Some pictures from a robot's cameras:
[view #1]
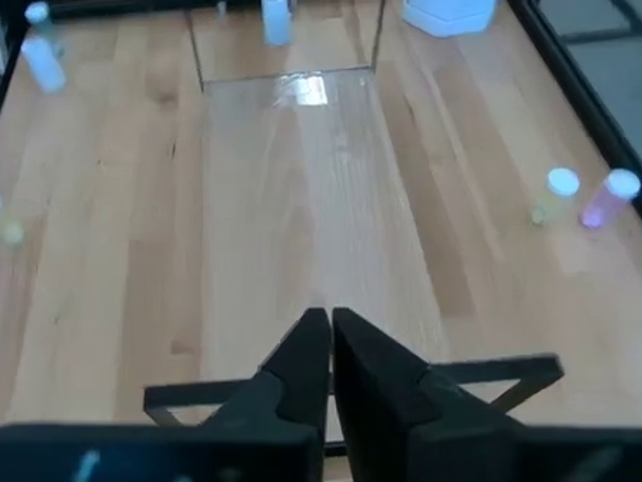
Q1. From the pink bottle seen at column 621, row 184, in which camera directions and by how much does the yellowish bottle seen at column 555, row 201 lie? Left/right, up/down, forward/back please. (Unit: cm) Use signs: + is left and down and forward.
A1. [+5.0, +1.2, +1.8]

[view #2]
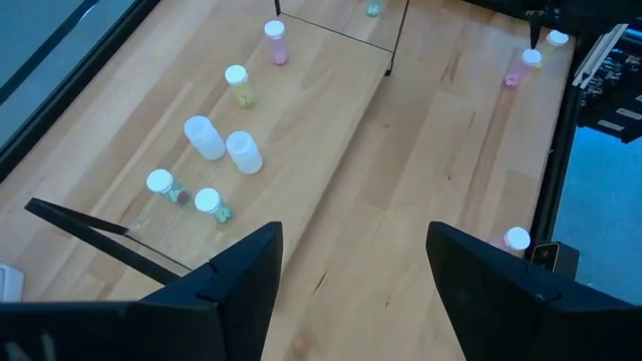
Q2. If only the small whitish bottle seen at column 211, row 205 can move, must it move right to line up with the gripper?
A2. Yes.

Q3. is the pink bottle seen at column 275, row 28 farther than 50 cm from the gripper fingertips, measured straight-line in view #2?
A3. No.

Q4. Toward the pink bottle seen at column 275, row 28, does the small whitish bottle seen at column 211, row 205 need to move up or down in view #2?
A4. up

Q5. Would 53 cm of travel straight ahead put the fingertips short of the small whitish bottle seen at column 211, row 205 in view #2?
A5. No.

